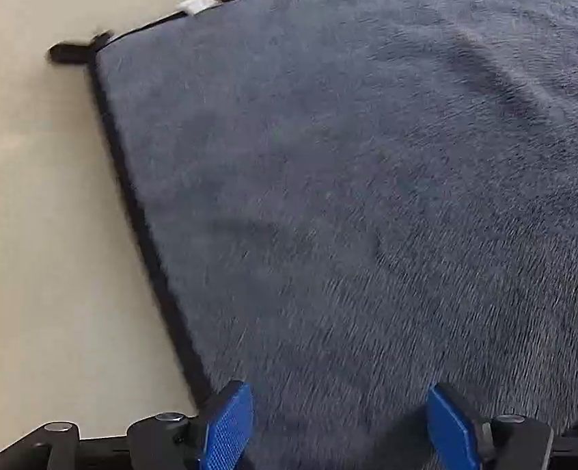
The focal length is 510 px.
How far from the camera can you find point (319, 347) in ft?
0.583

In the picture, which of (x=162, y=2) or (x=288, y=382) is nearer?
(x=288, y=382)

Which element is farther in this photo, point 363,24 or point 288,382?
point 363,24

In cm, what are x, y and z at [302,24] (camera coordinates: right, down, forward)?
(0.5, -11.7, 27.2)

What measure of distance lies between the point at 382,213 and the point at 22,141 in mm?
192

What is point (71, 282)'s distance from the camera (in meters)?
0.203

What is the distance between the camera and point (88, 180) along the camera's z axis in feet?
0.757

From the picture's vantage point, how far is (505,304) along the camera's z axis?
0.585ft

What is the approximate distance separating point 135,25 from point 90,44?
3.0 cm

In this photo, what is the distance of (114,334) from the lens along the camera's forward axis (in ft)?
0.621

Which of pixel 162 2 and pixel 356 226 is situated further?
pixel 162 2

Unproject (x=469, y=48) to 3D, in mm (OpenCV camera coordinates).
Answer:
(93, -101, 252)

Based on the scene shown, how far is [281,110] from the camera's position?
0.239 meters

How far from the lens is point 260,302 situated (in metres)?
0.189

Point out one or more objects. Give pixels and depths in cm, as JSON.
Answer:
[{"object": "white label", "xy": [199, 3], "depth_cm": 29.1}, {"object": "dark grey towel", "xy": [440, 170], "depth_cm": 21.3}]

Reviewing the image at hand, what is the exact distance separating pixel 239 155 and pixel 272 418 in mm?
115

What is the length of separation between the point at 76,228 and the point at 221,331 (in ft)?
0.284

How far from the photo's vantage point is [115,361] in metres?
0.184
